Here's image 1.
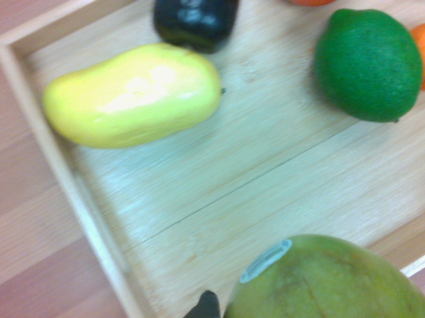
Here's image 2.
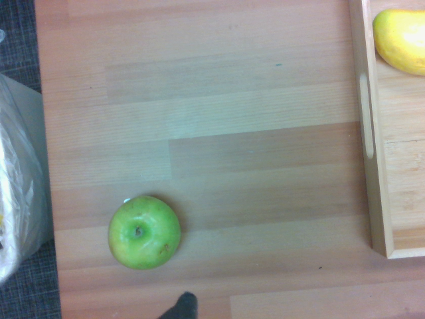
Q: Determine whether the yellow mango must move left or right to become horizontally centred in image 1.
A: right
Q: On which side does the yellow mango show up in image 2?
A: right
